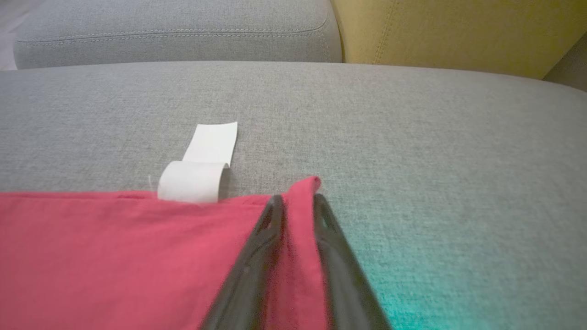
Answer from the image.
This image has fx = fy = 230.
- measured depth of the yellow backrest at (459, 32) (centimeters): 27
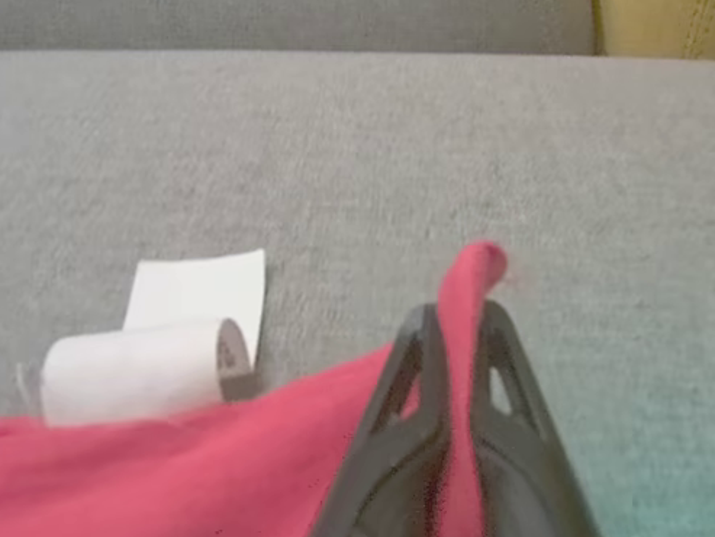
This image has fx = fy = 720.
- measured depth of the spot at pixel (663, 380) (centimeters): 12
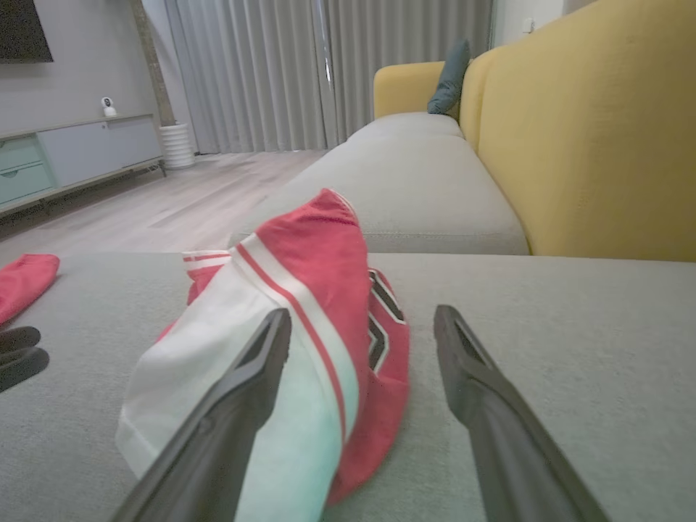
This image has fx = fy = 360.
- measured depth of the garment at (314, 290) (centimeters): 17
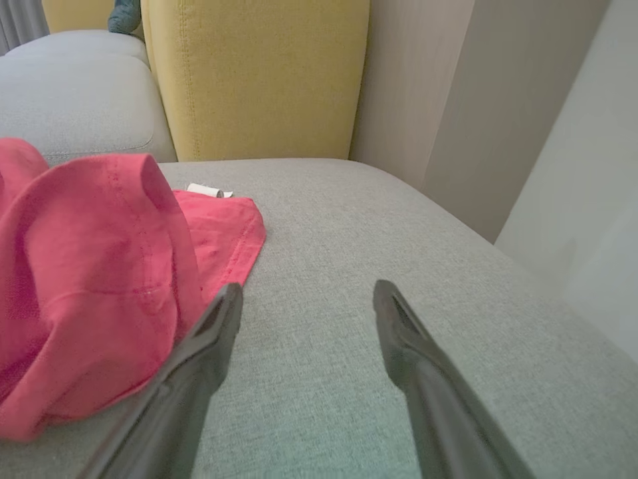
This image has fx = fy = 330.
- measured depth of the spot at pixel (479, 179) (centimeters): 57
